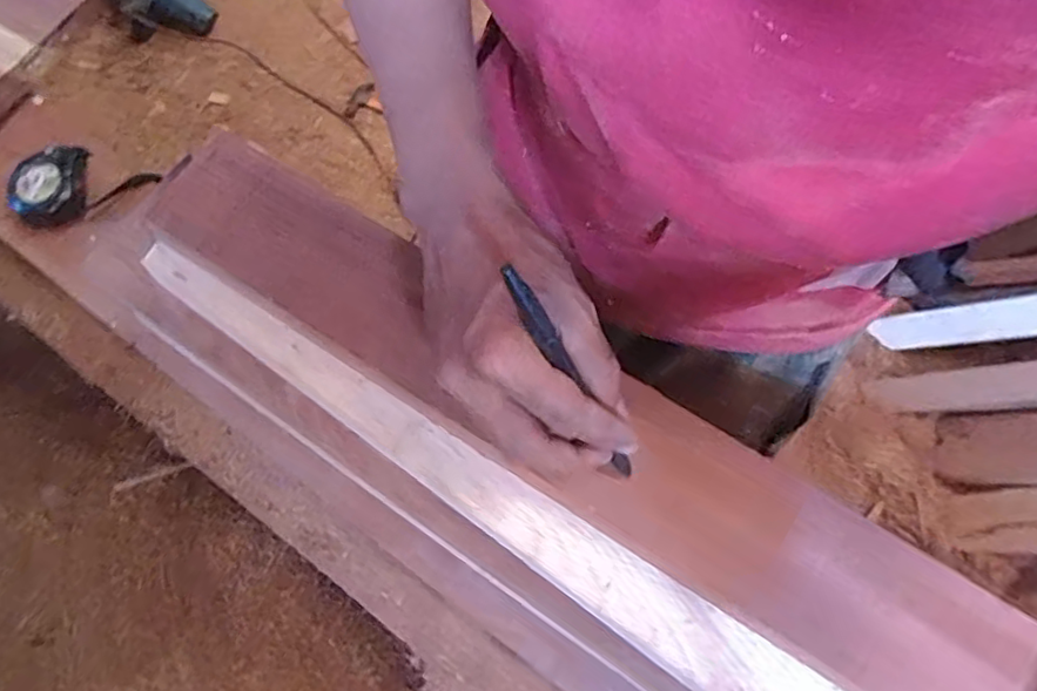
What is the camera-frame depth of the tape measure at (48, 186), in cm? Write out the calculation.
Edge pixels: (6, 186), (87, 186)
True span across the line of sight ≈ 7.2 cm
Span in the image = 87 - 6 = 81 px
Focal length ≈ 680 px
Depth = focal length * true span / span in the image = 680 * 7.2 / 81 = 60.4 cm
